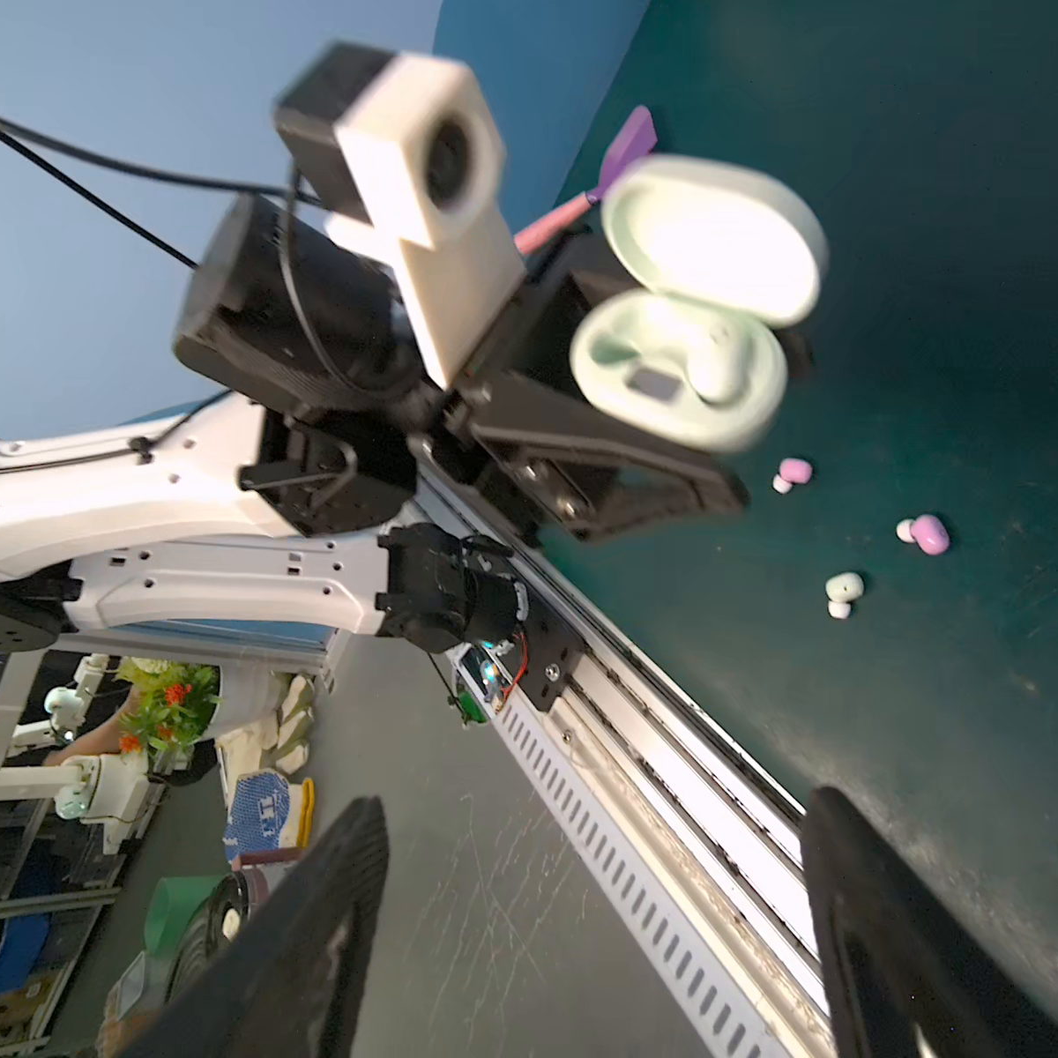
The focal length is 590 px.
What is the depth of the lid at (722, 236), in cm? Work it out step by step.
True span ≈ 5.6 cm
Edge pixels: (603, 201), (825, 266)
Span in the image = √((825 - 603)² + (266 - 201)²) = 231 px
Distance = focal length · true span / span in the image = 590 · 5.6 / 231 = 14.3 cm
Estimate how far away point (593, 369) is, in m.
0.159
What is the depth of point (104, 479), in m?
0.293
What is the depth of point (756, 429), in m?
0.142
